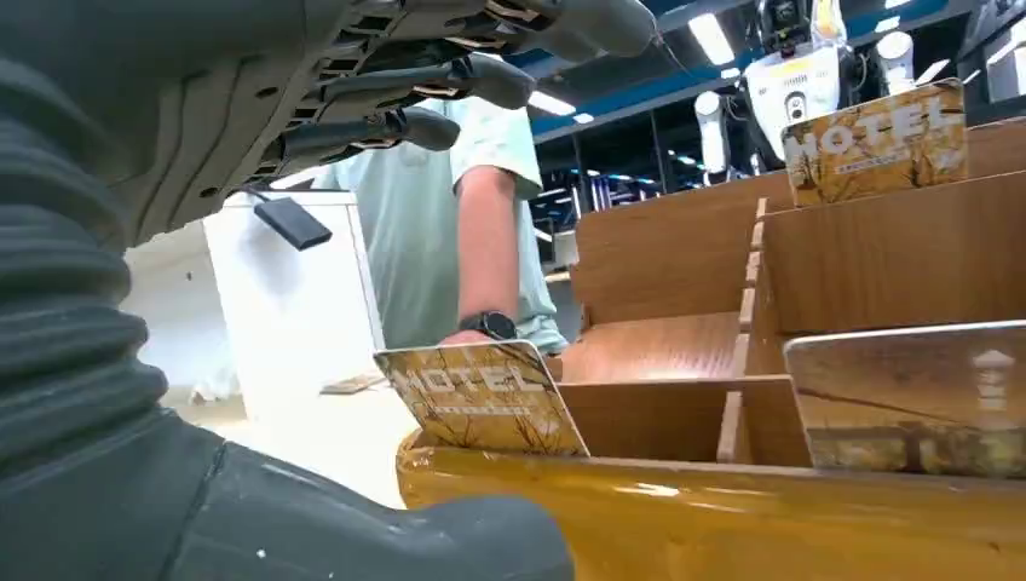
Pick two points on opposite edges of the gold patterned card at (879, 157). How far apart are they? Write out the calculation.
Real size: about 3.4 cm
Opposite edges: (869, 102), (886, 192)
Apparent size = sqrt((886 - 869)^2 + (192 - 102)^2) = 92 px
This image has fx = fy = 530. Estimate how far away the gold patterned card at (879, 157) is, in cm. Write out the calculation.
Depth = focal length * real size / apparent size = 530 * 3.4 / 92 = 19.6 cm
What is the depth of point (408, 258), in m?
0.878
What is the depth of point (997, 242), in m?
0.179
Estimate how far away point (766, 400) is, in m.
0.132
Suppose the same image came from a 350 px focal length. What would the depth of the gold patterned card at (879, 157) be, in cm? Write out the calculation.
Depth = focal length * real size / apparent size = 350 * 3.4 / 92 = 12.9 cm
